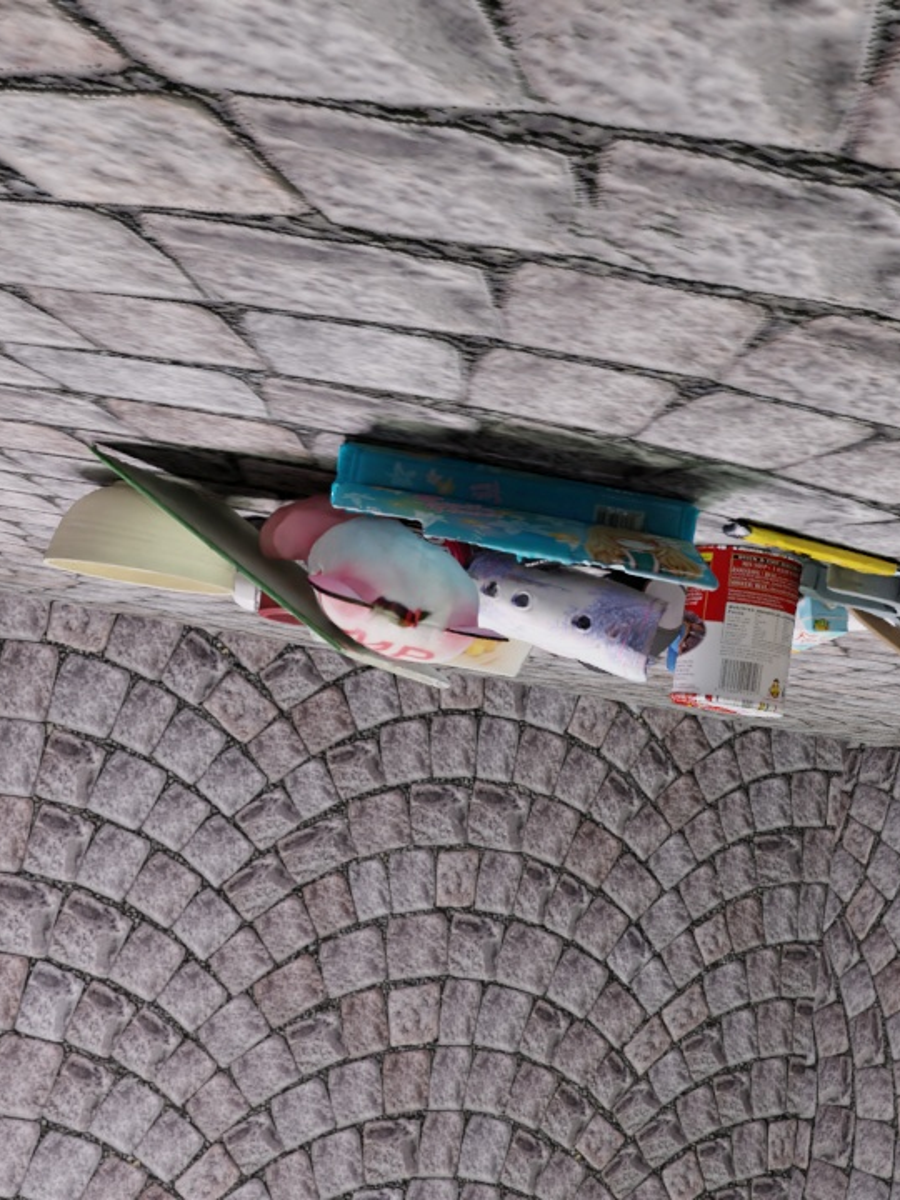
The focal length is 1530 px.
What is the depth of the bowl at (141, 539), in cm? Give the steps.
Edge pixels: (52, 536), (238, 578)
Real span: about 15.5 cm
Apparent span = sqrt((238 - 52)^2 + (578 - 536)^2) = 191 px
Distance = focal length * real span / apparent span = 1530 * 15.5 / 191 = 124.2 cm
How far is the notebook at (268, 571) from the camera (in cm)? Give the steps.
Edge pixels: (91, 444), (446, 685)
Real span: about 31.1 cm
Apparent span = sqrt((446 - 91)^2 + (685 - 444)^2) = 429 px
Distance = focal length * real span / apparent span = 1530 * 31.1 / 429 = 110.9 cm
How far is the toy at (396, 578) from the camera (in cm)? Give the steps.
Edge pixels: (268, 516), (520, 667)
Real span: about 20.1 cm
Apparent span = sqrt((520 - 268)^2 + (667 - 516)^2) = 294 px
Distance = focal length * real span / apparent span = 1530 * 20.1 / 294 = 104.6 cm
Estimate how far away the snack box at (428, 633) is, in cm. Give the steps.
Edge pixels: (309, 578), (522, 666)
Real span: about 19.6 cm
Apparent span = sqrt((522 - 309)^2 + (666 - 578)^2) = 230 px
Distance = focal length * real span / apparent span = 1530 * 19.6 / 230 = 130.4 cm
